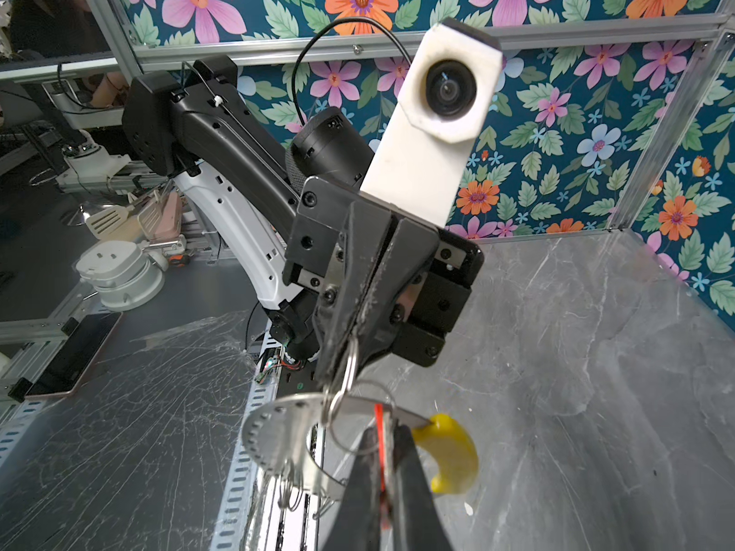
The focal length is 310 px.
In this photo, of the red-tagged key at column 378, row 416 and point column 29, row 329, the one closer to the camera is the red-tagged key at column 378, row 416.
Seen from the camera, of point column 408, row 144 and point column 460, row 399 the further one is point column 460, row 399.
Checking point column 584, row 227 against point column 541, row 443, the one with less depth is point column 541, row 443.
